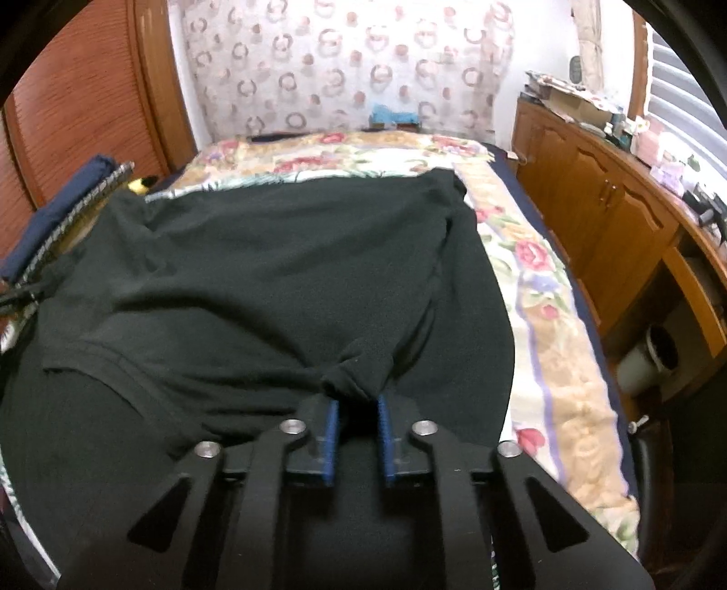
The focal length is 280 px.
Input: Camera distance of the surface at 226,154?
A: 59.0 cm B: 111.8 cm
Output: B
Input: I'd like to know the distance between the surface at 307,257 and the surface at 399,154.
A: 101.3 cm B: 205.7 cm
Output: A
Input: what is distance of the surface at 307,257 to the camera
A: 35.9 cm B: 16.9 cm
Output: B
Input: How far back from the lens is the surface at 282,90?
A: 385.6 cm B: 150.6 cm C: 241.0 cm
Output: B
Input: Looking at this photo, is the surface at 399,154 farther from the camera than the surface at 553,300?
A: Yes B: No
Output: A
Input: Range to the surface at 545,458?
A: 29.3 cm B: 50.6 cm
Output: A
